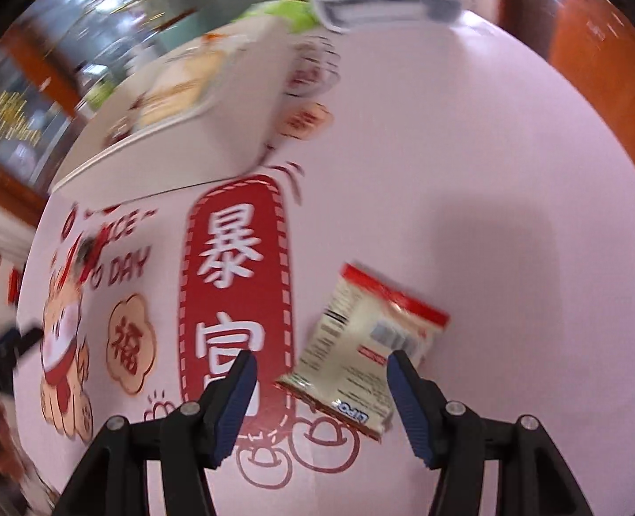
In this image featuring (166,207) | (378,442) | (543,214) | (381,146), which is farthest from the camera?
(166,207)

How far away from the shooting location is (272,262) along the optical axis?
184 millimetres

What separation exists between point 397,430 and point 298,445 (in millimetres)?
59

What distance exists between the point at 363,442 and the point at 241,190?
20.8cm

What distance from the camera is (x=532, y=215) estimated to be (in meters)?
0.15

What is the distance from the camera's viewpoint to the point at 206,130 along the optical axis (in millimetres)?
165

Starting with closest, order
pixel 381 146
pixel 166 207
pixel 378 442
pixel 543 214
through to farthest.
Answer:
pixel 378 442
pixel 543 214
pixel 381 146
pixel 166 207

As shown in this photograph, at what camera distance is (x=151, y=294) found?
0.20 metres

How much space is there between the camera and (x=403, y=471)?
4.44 inches

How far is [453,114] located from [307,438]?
0.29 m

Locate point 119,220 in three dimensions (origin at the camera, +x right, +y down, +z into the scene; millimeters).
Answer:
(-239, -52, 262)

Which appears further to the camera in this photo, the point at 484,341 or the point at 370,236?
the point at 370,236

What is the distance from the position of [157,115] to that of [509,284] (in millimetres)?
353

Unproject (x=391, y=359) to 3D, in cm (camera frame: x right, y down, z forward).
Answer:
(3.3, 4.4, 11.0)

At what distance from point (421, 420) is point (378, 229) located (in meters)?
0.13

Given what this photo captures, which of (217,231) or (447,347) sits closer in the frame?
(447,347)

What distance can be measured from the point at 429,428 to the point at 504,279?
12.2cm

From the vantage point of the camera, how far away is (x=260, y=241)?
19.4 centimetres

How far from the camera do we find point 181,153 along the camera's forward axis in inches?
7.36

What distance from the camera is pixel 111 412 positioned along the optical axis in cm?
16.8

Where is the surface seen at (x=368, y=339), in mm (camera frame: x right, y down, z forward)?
(27, 43, 138)

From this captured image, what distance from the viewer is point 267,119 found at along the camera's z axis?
9.00 inches
